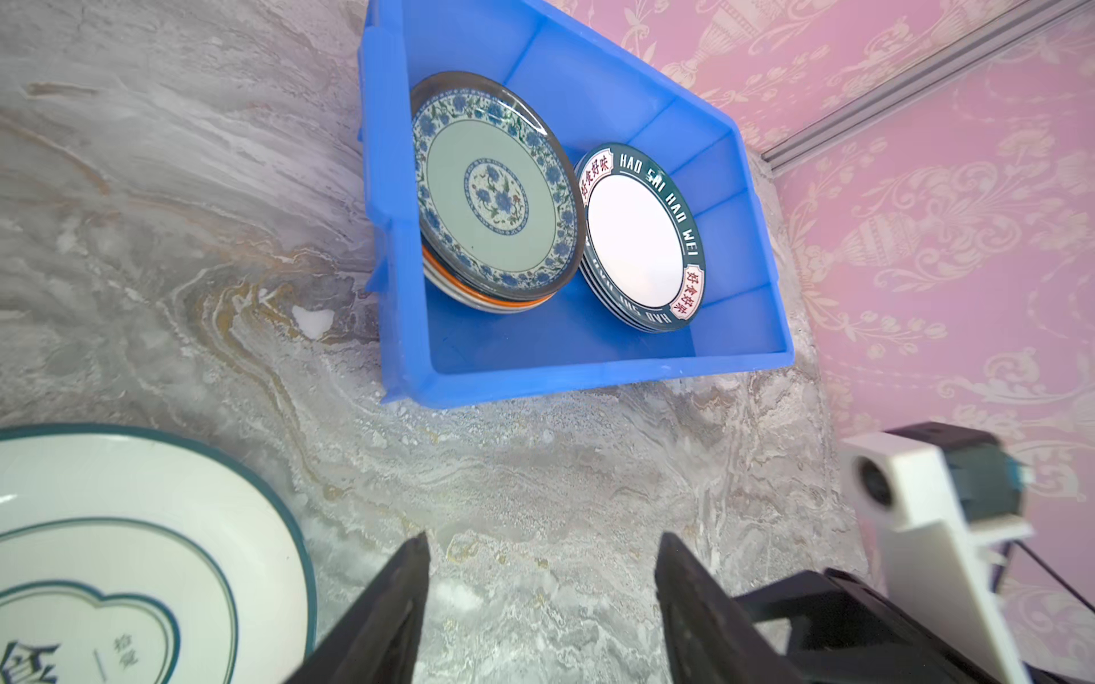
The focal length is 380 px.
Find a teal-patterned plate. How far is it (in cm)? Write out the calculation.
Position in the image: (503, 222)
Endpoints: (490, 80), (509, 300)
Span in pixels = √((509 − 490)² + (300 − 80)²) = 221 px
Real span ≈ 15.2 cm
Distance from the camera = focal length × real span / span in pixels = 380 × 15.2 / 221 = 26.1 cm
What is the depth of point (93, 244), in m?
0.179
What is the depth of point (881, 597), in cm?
18.2
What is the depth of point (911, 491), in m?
0.149
